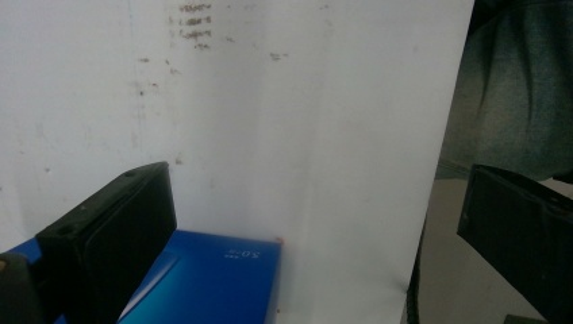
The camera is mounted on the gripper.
- range to the surface at x=519, y=89: 34 cm
- Euclidean the surface at x=75, y=180–the surface at x=391, y=227: 35 cm
- the surface at x=500, y=34 → the surface at x=210, y=170 length: 39 cm
